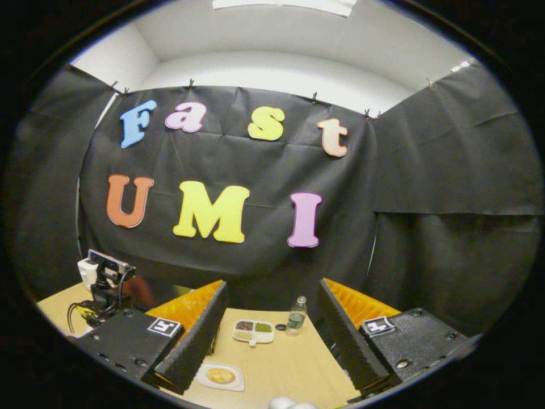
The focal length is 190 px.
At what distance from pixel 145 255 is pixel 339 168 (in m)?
1.152

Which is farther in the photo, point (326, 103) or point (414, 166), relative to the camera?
point (326, 103)

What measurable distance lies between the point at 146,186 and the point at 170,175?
14.3 cm

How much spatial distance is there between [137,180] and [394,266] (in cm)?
139.3

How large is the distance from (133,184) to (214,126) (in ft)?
1.830

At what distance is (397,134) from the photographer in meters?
0.781

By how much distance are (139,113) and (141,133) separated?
17.3 centimetres

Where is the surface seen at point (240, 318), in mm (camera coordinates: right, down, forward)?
(-139, 567, 639)

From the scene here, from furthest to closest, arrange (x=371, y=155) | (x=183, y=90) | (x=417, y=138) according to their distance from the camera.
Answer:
(x=371, y=155) > (x=183, y=90) > (x=417, y=138)

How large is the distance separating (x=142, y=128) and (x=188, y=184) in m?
0.485

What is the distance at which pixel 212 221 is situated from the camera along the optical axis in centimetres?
82.7

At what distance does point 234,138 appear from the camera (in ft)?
2.934

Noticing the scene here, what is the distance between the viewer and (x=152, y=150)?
2.438ft

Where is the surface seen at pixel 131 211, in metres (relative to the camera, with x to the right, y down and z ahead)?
(-0.700, 0.035, 0.698)

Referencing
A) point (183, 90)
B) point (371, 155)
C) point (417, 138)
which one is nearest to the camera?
point (417, 138)

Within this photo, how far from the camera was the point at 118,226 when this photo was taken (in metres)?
0.666

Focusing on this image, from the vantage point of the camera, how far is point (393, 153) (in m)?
0.833

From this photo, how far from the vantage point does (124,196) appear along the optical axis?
2.237 feet

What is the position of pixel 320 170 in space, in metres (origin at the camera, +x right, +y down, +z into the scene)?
(0.262, -0.214, 0.950)

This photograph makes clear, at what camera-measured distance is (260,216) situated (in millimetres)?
875

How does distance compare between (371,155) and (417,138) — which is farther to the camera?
(371,155)

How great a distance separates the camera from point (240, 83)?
3.037ft
